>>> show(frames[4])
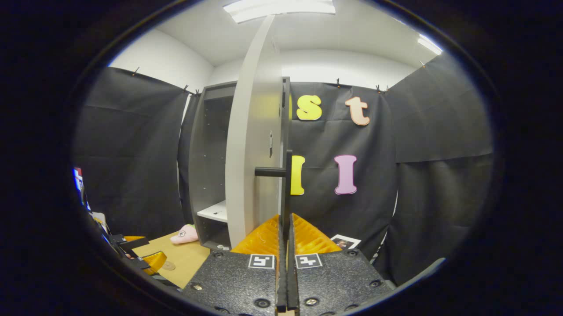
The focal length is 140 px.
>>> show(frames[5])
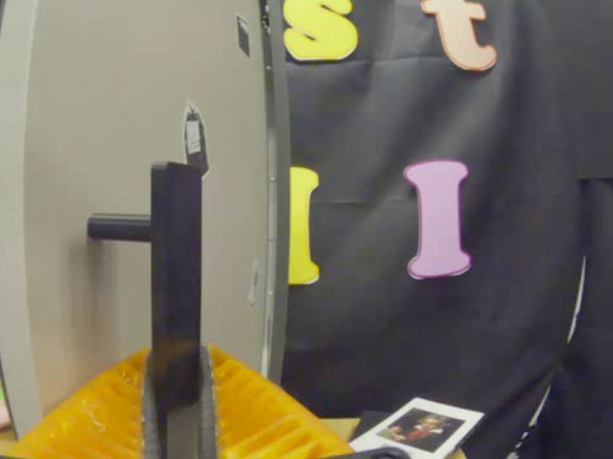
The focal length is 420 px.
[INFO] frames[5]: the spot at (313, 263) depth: 39.0 in
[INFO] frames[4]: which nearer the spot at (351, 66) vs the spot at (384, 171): the spot at (384, 171)
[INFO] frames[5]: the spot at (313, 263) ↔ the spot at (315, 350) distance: 9.6 in
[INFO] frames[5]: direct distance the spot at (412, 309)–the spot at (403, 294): 2.1 in
